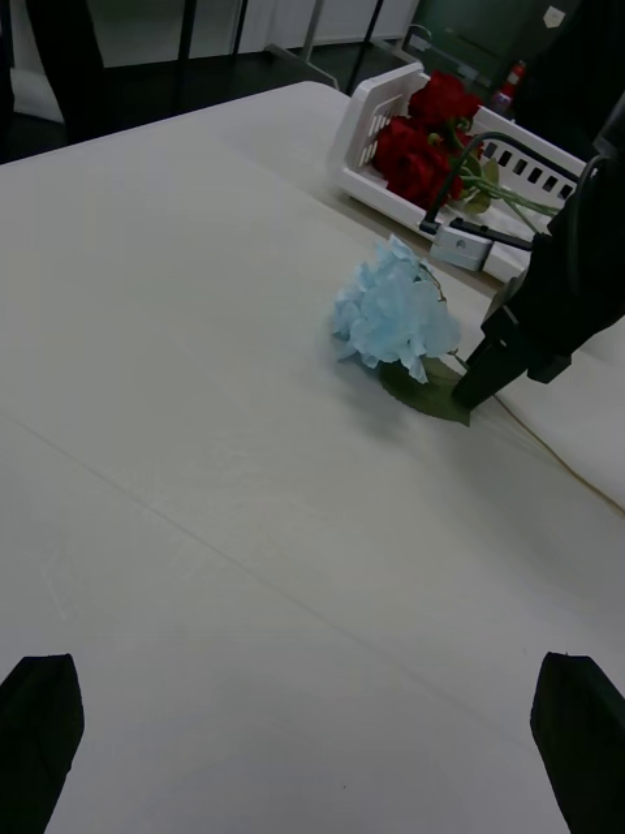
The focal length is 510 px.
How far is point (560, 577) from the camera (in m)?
0.356
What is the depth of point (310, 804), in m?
0.223
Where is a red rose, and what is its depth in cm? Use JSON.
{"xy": [443, 97], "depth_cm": 65.0}
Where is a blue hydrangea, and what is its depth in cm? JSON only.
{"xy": [396, 308], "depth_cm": 39.4}
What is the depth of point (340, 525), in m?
0.324
